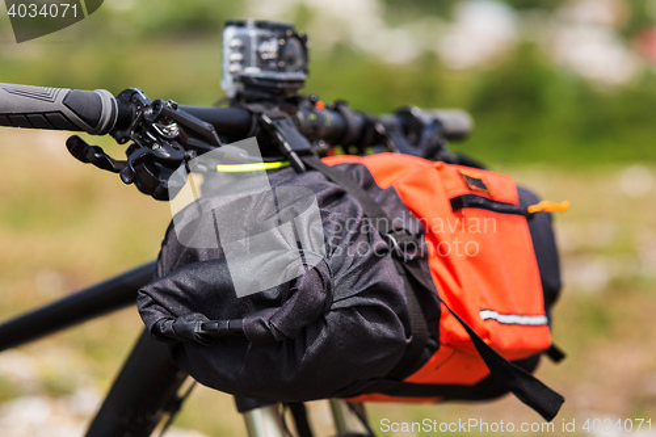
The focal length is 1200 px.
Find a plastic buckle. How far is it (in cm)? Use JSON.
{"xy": [404, 244], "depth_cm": 88.3}
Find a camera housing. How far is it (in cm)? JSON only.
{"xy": [263, 59], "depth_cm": 99.8}
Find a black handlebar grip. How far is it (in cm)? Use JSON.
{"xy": [454, 122], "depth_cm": 127.8}
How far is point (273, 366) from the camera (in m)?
0.818
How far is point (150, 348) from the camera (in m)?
1.033
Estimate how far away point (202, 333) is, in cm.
80.0
